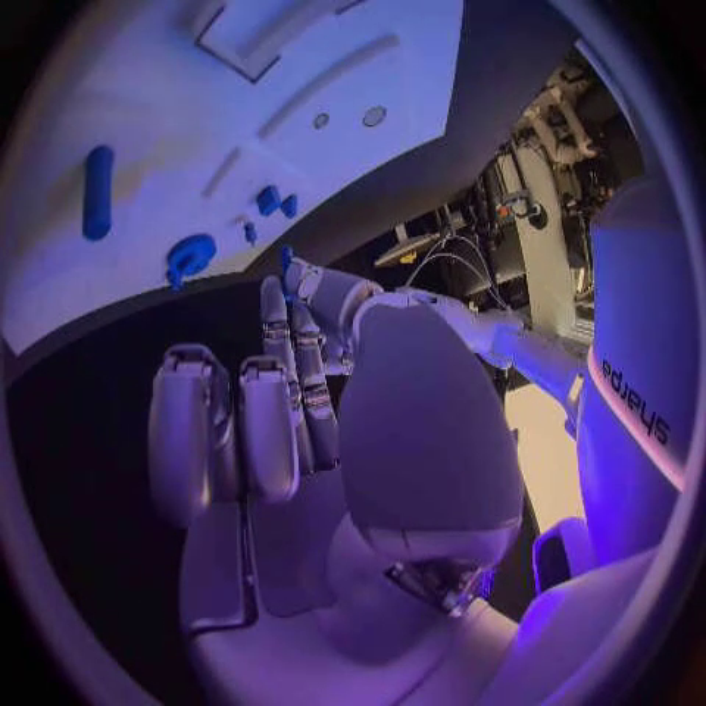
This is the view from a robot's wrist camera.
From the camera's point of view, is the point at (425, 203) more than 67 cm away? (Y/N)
N

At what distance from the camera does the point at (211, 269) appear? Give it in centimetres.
about 26.6 cm

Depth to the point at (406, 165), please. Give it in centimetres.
about 23.9 cm

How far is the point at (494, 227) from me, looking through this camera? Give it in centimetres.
about 45.8 cm

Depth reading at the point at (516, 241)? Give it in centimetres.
about 105.4 cm

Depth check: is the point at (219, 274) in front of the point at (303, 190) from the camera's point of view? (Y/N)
N

